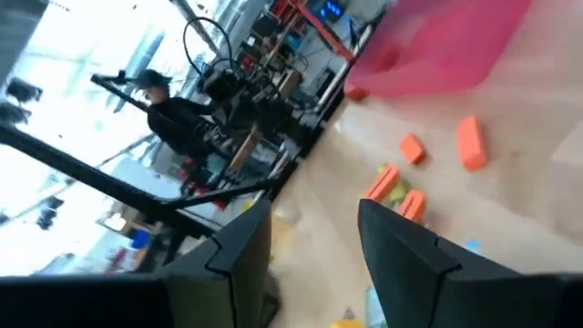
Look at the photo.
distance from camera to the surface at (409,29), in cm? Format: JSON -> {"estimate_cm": 55.3}
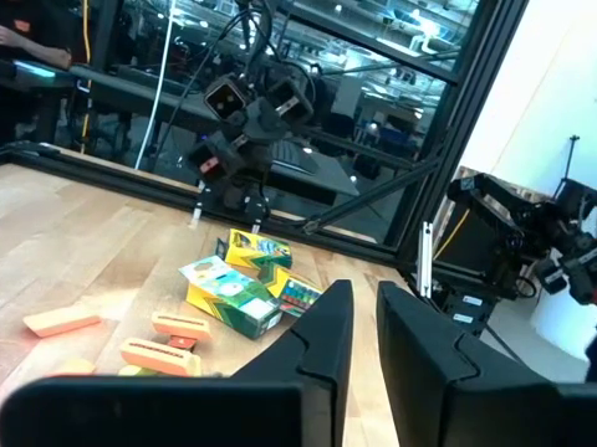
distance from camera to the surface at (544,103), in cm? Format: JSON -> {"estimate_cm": 259.7}
